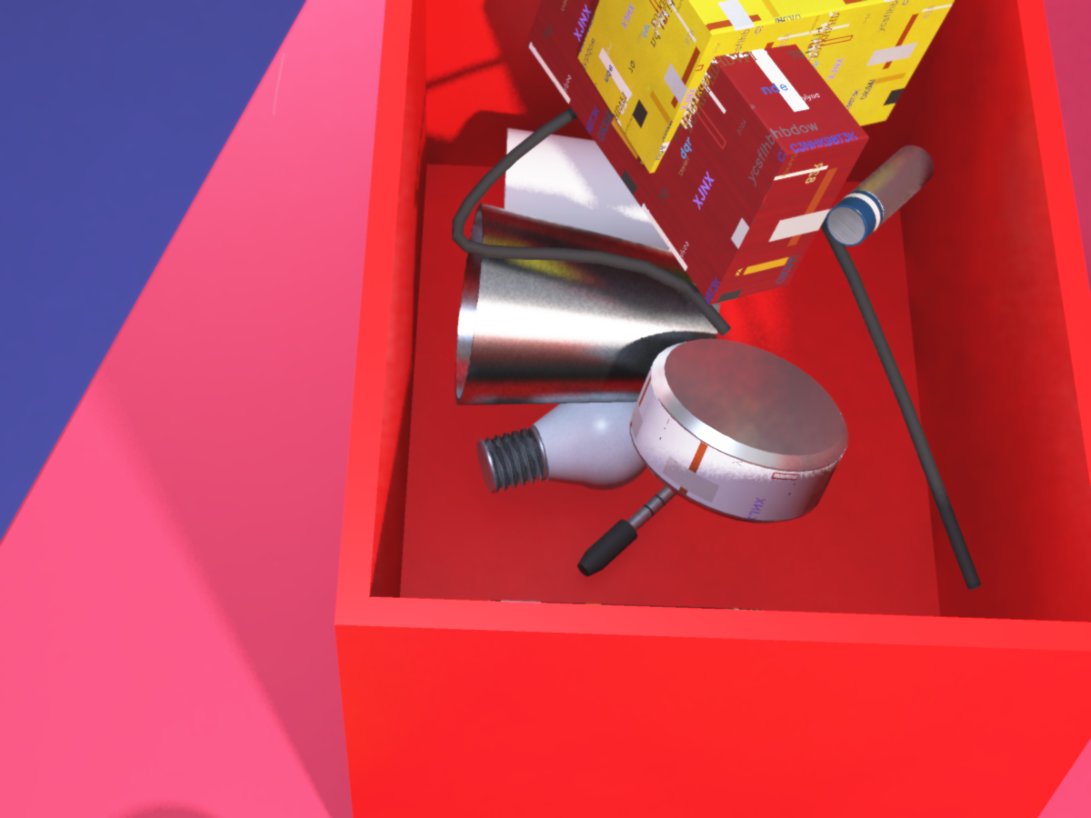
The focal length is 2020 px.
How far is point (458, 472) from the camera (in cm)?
92.6
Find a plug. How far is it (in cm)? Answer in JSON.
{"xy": [621, 535], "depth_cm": 89.9}
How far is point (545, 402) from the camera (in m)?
0.87
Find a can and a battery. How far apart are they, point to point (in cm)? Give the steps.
Can: pixel (737, 431), depth ≈ 79.1 cm
Battery: pixel (879, 195), depth ≈ 82.6 cm
Offset in the image plane ≈ 11.4 cm
Depth offset = 82.6 - 79.1 = 3.5 cm
Distance = √(offset in the image plane² + depth offset²) = √(11.4² + 3.5²) = 11.9 cm
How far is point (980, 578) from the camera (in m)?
0.83
